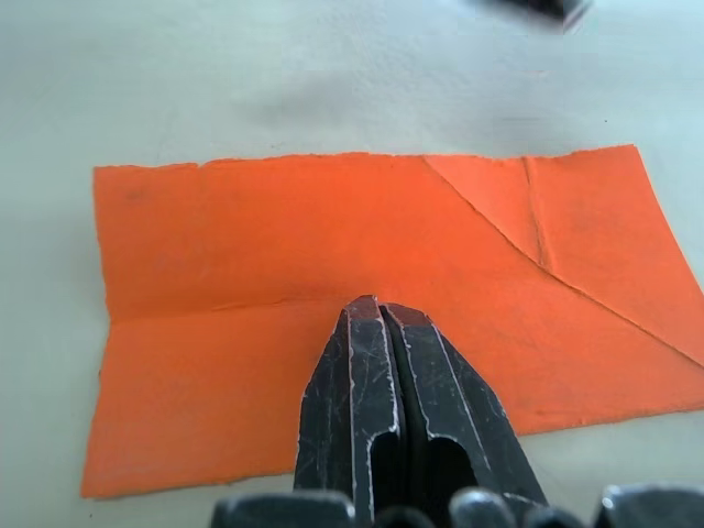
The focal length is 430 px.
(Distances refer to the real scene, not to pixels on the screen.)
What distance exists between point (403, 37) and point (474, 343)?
0.125 m

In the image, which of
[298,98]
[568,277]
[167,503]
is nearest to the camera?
[167,503]

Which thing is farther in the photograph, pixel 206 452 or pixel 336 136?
pixel 336 136

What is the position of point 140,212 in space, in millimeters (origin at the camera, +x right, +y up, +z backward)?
(-54, 12, -109)

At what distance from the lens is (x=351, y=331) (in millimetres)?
76

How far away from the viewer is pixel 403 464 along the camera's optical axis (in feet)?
0.198

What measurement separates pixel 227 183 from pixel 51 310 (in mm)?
52

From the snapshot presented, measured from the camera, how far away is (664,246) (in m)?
0.125

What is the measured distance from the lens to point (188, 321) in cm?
9.9

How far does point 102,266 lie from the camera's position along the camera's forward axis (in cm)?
10.2

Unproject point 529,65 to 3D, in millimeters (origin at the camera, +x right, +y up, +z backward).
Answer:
(68, 75, -164)

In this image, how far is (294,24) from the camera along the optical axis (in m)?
0.166

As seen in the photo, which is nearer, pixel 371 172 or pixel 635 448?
pixel 635 448

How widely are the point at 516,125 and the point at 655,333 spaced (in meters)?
0.078

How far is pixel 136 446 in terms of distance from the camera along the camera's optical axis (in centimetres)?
8.5

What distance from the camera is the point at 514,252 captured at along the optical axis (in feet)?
0.384

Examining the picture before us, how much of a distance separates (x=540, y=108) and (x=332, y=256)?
0.098 m

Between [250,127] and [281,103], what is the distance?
15 millimetres

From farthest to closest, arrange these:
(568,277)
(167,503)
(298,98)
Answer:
(298,98), (568,277), (167,503)

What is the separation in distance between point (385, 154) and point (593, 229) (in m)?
0.064

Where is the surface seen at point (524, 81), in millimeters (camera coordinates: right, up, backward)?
(64, 67, -159)

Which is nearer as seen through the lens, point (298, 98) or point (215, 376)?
point (215, 376)

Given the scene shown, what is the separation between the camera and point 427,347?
0.073 m
